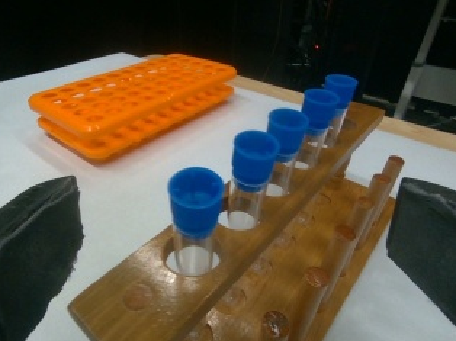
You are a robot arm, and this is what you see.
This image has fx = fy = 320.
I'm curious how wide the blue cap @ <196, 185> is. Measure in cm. Around 1.5 centimeters, I'd say.
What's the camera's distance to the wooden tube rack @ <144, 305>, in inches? It's 4.1 inches away.
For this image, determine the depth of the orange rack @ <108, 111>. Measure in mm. It's about 325 millimeters away.
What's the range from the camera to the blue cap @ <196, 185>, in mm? 103 millimeters.
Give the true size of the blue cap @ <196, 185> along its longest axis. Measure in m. 0.022 meters end to end.
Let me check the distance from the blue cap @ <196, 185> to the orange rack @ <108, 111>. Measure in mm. The distance is about 250 millimeters.
